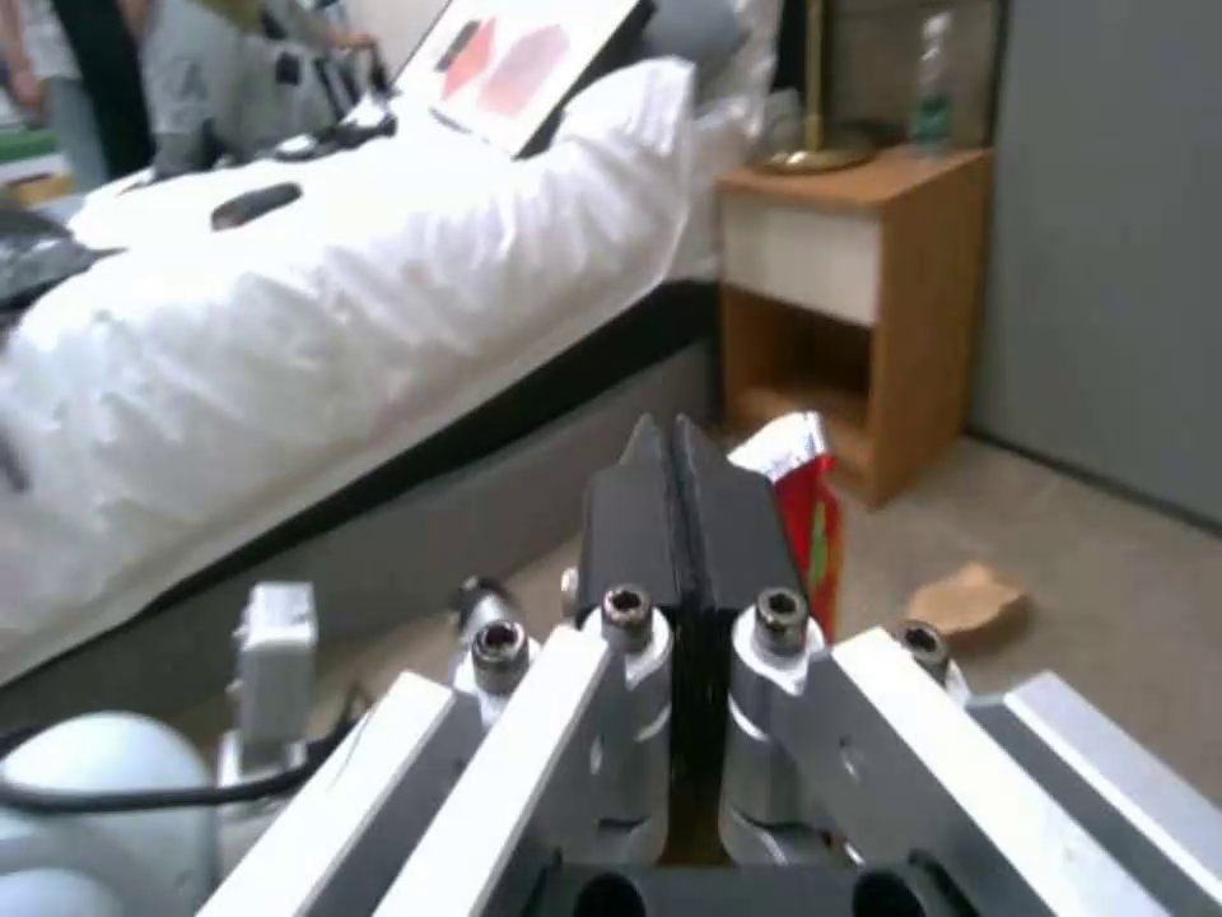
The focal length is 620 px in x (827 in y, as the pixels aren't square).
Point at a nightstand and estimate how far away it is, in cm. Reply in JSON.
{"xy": [854, 265], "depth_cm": 104.7}
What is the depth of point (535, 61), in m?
1.288
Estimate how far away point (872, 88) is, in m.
1.278
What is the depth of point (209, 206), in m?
1.117
